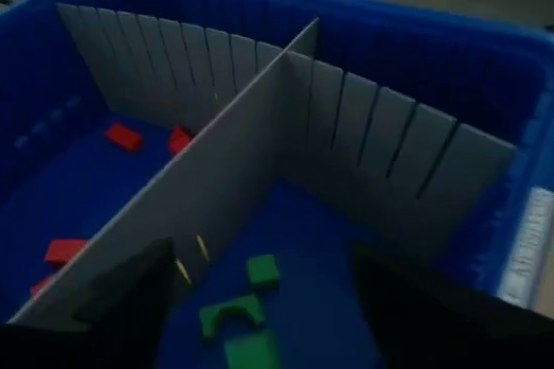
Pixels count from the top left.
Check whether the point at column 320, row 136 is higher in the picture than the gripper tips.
yes
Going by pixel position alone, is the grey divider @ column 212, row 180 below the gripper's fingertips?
no
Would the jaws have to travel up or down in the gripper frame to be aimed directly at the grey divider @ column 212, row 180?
down
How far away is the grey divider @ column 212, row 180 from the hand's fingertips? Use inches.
8.1 inches
